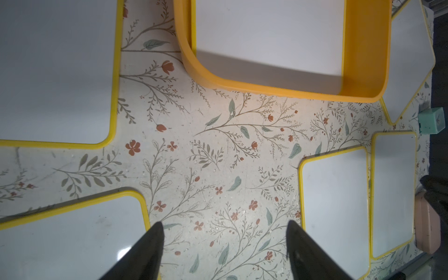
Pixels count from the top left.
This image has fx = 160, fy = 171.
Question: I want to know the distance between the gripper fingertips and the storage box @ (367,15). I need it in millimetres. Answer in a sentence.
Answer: The storage box @ (367,15) sits 410 millimetres from the gripper's fingertips.

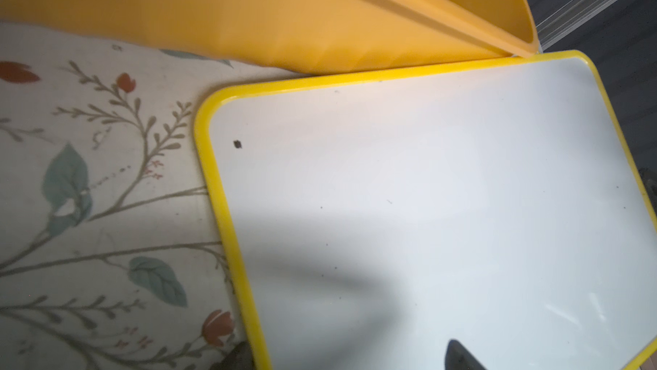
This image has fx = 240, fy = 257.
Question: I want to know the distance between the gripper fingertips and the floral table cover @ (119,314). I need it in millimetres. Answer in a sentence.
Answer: The floral table cover @ (119,314) sits 80 millimetres from the gripper's fingertips.

